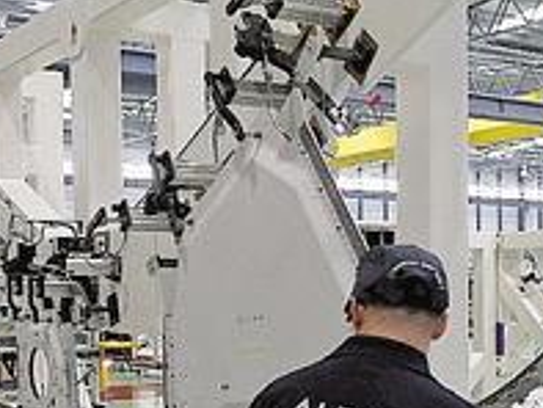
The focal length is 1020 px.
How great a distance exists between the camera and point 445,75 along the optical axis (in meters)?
2.53

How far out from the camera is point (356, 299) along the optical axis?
1756 millimetres

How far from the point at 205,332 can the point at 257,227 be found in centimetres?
42

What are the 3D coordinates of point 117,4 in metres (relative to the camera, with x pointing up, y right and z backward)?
(0.76, -0.59, -3.99)

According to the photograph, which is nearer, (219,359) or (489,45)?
(219,359)

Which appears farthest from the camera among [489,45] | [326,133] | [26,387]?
[489,45]

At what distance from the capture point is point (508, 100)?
13.4 meters

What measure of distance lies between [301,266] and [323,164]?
265 millimetres

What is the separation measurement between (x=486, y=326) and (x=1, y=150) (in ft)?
13.9

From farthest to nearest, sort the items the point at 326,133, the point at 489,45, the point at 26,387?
the point at 489,45
the point at 26,387
the point at 326,133

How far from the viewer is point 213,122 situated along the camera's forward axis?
3.08m

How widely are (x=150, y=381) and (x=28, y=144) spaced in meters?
8.42

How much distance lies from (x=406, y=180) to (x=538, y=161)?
23.8m

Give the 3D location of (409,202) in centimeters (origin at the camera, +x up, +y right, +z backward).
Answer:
(0, 34, -253)

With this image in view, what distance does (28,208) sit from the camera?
5053 mm

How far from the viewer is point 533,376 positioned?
6.32 feet

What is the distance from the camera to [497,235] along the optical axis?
8.11 meters

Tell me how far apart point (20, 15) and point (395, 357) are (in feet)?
43.1

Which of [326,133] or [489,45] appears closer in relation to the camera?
[326,133]

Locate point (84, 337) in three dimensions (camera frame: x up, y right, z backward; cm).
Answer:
(-53, -74, -399)

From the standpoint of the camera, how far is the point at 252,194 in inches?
109

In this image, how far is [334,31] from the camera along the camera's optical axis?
2460 mm

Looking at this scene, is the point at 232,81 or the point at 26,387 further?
the point at 26,387
